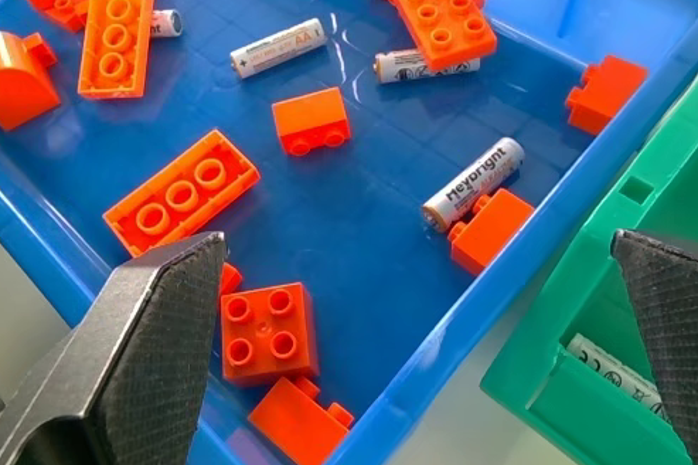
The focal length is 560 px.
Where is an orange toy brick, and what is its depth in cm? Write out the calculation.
Position in the image: (210, 175)
Opposite edges: (123, 243), (240, 153)
Span in the image = sqrt((240 - 123)^2 + (243 - 153)^2) = 148 px
True span: about 5.9 cm
Depth = focal length * true span / span in the image = 560 * 5.9 / 148 = 22.3 cm
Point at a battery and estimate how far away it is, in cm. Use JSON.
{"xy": [503, 159], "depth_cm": 22.0}
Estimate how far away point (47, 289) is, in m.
0.17
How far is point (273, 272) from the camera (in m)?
0.22
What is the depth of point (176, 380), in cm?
7.5
